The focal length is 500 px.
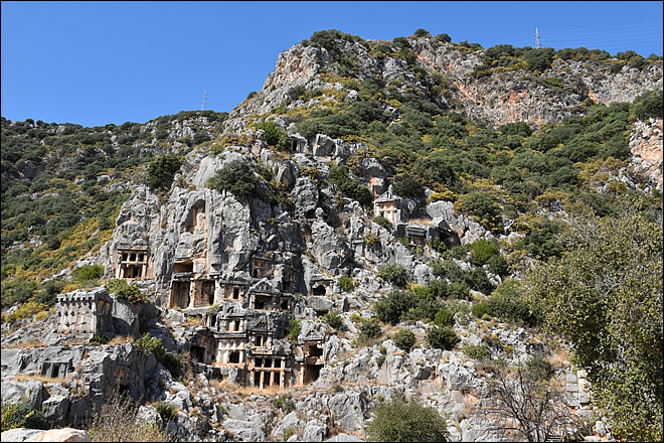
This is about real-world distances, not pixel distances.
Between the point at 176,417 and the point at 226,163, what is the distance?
26571 millimetres

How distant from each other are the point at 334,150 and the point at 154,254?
2468cm

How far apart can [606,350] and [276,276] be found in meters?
30.7

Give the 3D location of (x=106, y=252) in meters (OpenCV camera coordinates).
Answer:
(-24.09, 3.27, 52.91)

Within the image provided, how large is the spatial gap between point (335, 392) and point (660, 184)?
1875 inches

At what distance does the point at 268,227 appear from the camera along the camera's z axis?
49.8 metres

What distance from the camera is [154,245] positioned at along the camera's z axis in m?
50.8

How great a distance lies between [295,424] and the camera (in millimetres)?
35031

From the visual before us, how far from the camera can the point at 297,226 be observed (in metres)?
52.2

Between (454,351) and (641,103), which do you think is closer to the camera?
(454,351)

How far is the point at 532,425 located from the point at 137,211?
1667 inches

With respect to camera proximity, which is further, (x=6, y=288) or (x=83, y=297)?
(x=6, y=288)

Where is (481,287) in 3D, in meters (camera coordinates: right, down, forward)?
(14.20, 6.26, 47.16)

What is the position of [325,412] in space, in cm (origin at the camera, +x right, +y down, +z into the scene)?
(-47, 1374, 3575)

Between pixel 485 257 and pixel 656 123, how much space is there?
3203 cm

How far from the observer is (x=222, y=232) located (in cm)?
4809

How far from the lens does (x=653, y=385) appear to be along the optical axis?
815 inches

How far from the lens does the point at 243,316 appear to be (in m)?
44.1

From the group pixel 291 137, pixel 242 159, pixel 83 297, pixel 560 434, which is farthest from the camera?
pixel 291 137

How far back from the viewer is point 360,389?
121 feet

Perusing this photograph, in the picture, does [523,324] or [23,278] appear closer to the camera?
[523,324]

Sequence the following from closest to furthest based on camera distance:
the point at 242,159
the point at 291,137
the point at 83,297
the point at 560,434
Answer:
the point at 560,434 < the point at 83,297 < the point at 242,159 < the point at 291,137

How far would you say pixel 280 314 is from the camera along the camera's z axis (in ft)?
147
